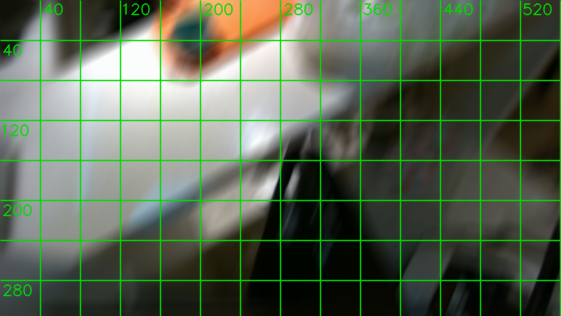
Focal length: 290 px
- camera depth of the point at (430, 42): 18.3 inches
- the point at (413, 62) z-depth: 20.3 inches
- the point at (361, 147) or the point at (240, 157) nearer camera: the point at (240, 157)
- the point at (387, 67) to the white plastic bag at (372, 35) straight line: 3.5 inches
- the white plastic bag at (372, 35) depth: 18.5 inches
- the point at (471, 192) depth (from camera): 48.2 inches
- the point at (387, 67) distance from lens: 21.2 inches
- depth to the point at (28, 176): 25.0 inches
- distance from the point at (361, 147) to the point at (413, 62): 37.3 inches
